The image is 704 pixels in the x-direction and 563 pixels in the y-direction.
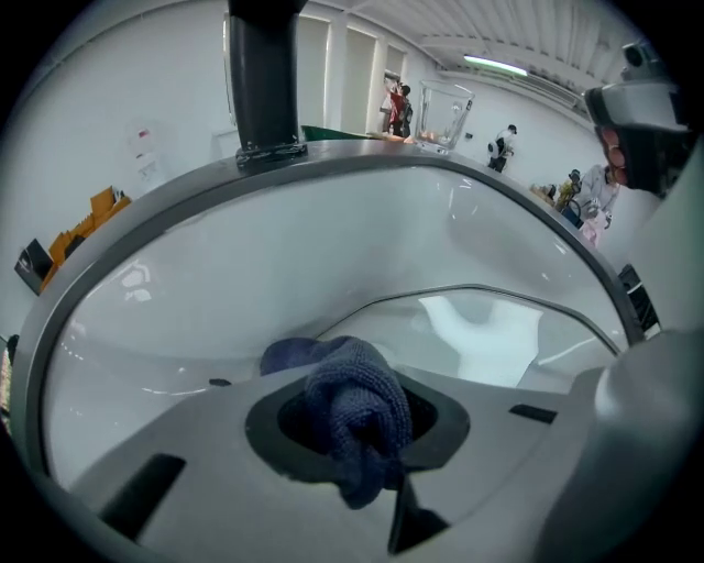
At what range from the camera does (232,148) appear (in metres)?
1.313

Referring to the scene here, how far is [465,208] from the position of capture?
19.4cm

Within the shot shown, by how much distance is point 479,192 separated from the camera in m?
0.173

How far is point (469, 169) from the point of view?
0.165 m

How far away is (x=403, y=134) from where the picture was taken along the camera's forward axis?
8.649ft

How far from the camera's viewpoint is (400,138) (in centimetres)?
242.6

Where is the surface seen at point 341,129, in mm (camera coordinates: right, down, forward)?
(-155, -2741, 2361)

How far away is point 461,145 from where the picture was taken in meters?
3.179

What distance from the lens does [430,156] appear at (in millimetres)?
160

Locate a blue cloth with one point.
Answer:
(352, 385)
